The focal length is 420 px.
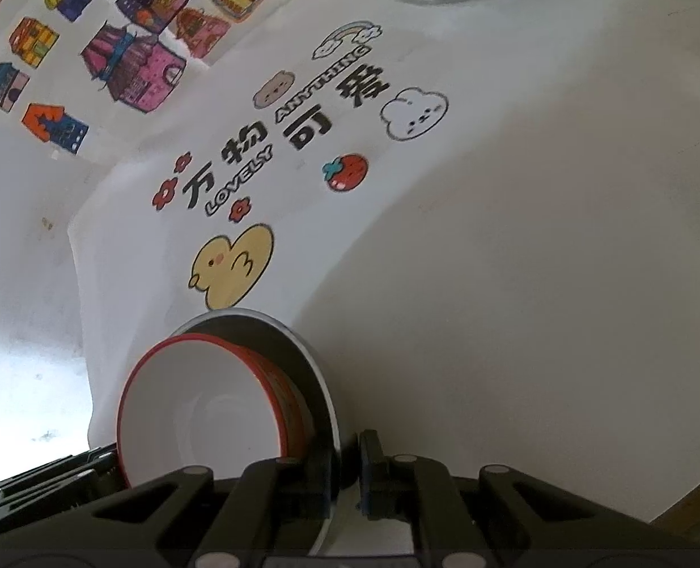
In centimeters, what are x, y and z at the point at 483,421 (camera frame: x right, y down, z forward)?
(5.5, 5.5, 16.1)

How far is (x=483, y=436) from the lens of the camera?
0.158m

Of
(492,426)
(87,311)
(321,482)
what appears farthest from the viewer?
(87,311)

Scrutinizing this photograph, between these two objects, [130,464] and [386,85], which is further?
[386,85]

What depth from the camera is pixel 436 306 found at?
0.189 metres

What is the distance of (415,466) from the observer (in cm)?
9.3

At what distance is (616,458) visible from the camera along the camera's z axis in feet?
0.425

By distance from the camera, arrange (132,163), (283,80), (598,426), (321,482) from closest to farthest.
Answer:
1. (321,482)
2. (598,426)
3. (283,80)
4. (132,163)

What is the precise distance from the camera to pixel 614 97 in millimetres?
175

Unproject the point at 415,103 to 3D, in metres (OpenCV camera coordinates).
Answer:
(0.039, -0.109, 0.236)

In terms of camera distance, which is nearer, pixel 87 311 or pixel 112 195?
pixel 87 311

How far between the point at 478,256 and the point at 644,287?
0.255 feet

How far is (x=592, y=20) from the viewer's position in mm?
195

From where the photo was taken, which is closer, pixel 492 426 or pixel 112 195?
pixel 492 426

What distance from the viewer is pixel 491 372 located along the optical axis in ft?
0.547

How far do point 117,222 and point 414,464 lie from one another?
38.2 cm

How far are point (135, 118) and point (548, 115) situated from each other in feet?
1.317

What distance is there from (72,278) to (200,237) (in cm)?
34.7

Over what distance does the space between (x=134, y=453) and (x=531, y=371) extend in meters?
0.167

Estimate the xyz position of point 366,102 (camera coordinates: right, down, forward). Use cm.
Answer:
(1.1, -11.8, 25.5)

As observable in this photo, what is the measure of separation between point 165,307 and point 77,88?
0.879 feet

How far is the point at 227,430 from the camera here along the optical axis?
148 millimetres

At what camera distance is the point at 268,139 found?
0.290 metres
